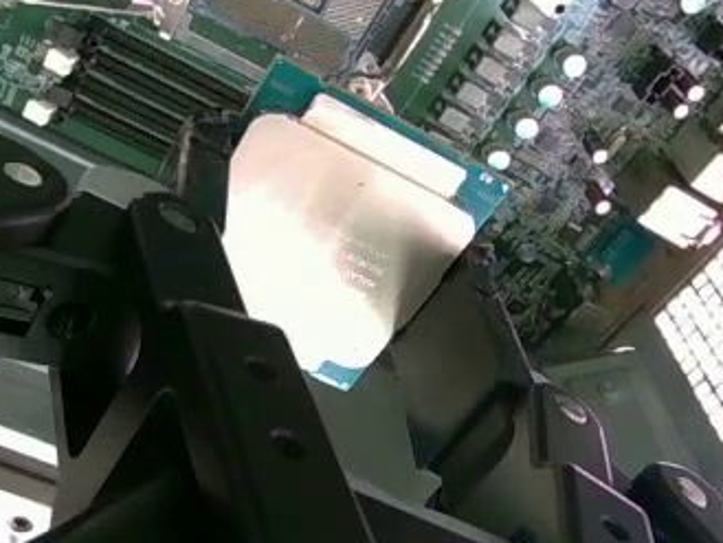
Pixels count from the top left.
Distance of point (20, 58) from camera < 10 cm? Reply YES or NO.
NO
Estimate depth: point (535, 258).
Point (535, 258) has a depth from the camera of 35.2 cm.
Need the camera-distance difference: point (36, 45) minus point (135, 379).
The depth gap between point (135, 379) and the farther point (36, 45) is 19.5 cm.
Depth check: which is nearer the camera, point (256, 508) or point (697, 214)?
For point (256, 508) versus point (697, 214), closer to the camera is point (256, 508).
